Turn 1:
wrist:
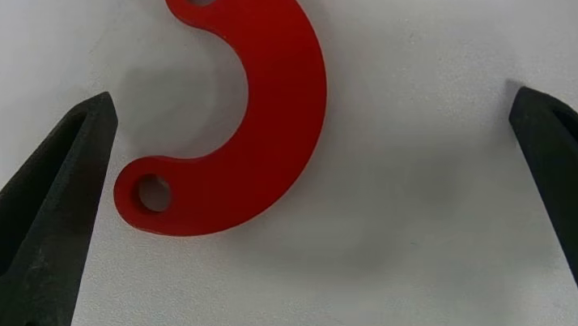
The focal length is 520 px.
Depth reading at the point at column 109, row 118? It's about 11.7 cm away.
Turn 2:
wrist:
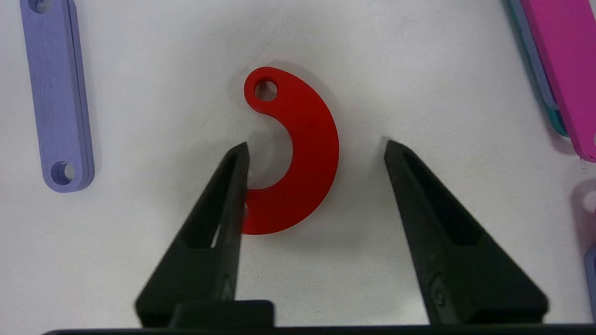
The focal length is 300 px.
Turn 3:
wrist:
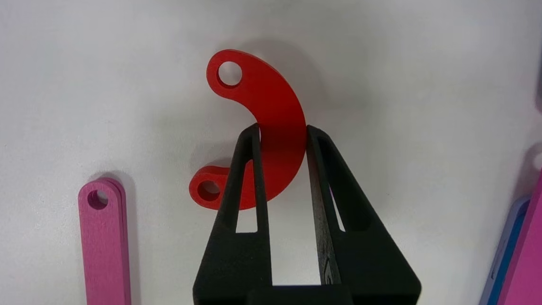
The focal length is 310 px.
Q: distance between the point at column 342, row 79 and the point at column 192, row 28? It comes to 6.8 cm.
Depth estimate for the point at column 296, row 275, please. I'd estimate 15.0 cm.
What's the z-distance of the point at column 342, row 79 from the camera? About 13.5 cm.
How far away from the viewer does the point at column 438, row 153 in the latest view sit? Depth: 14.2 cm.
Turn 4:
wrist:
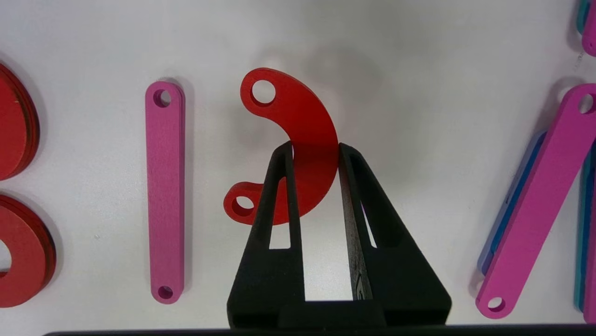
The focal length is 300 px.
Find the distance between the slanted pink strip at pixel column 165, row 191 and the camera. Maybe 16.4 cm.
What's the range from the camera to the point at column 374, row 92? Approximately 15.4 cm.
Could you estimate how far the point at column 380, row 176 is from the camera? Around 16.3 cm.
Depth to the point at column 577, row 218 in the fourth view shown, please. Looks like 16.2 cm.
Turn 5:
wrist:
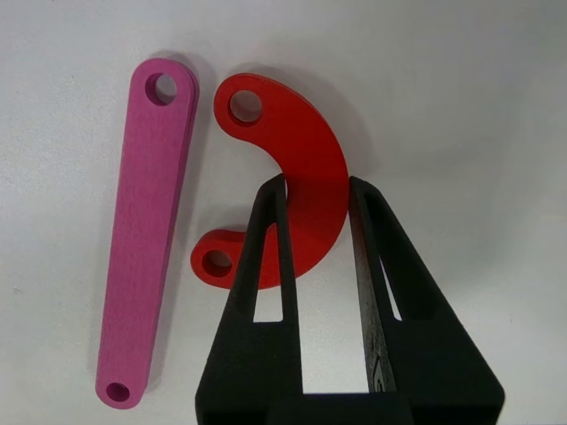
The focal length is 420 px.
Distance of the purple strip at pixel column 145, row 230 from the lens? Looks like 13.3 cm.
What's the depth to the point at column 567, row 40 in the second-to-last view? The point at column 567, row 40 in the second-to-last view sits about 14.4 cm away.
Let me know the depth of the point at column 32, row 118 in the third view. Looks like 13.3 cm.
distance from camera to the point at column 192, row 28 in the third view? Depth: 12.9 cm.
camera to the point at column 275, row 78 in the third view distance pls Approximately 11.4 cm.
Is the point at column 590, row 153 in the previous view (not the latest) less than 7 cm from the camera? no
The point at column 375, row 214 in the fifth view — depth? I'd say 10.9 cm.
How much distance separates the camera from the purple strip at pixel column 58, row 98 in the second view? 12.4 cm or so.
